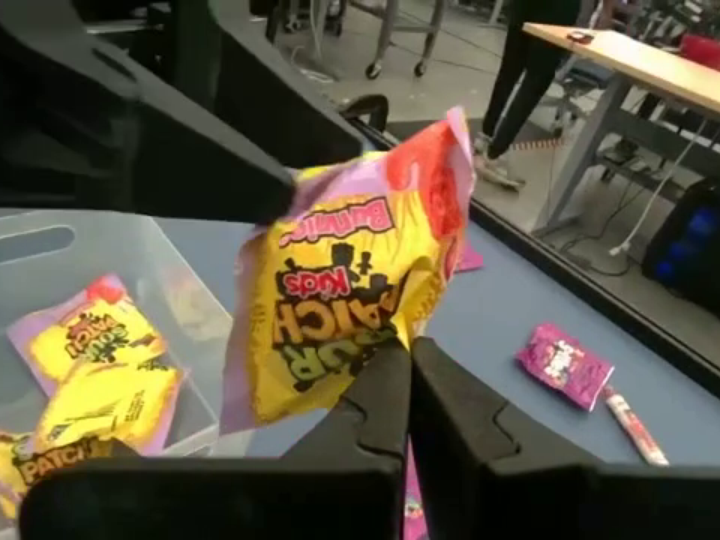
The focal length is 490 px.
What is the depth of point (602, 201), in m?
2.81
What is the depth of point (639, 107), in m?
2.46
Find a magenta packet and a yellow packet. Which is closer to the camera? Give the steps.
Magenta packet: pixel (570, 369), depth ≈ 40.9 cm
Yellow packet: pixel (114, 398), depth ≈ 26.2 cm
Comparison: 26.2 < 40.9
Answer: yellow packet
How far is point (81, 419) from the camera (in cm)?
24.9
